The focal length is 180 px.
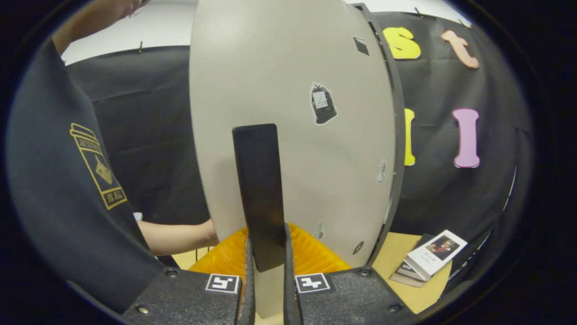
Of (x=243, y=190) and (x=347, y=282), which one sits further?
(x=243, y=190)

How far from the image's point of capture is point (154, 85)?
0.493 meters

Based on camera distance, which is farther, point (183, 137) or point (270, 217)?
point (183, 137)

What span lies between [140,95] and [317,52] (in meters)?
0.696

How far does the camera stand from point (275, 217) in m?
0.116

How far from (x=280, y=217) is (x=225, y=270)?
0.184ft

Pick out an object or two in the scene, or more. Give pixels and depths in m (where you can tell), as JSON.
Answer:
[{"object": "dark door handle", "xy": [260, 193], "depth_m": 0.106}, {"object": "desk", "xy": [408, 291]}]

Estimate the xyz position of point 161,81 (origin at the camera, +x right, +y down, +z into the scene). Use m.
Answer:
(-0.502, -0.373, 0.510)

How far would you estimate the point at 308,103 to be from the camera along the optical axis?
0.468ft

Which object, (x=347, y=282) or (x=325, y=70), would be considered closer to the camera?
(x=347, y=282)

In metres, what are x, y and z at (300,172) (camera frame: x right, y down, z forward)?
(0.010, 0.009, 0.149)

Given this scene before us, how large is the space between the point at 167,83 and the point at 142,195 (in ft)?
1.750

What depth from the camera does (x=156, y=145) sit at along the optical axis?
21.79 inches

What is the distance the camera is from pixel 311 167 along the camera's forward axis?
0.508ft

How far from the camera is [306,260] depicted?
0.086 metres

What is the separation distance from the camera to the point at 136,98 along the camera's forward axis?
45.1 cm

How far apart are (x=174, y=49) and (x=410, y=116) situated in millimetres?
1051

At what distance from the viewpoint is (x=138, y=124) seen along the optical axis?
1.579ft
